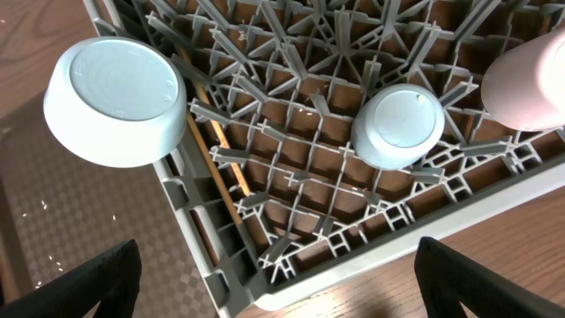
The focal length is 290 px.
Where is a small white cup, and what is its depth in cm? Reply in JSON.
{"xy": [399, 123], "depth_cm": 21.3}
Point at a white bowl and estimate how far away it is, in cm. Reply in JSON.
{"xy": [115, 102], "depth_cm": 22.4}
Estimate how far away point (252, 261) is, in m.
0.34
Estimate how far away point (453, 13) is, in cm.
29.4
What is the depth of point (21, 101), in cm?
44.5
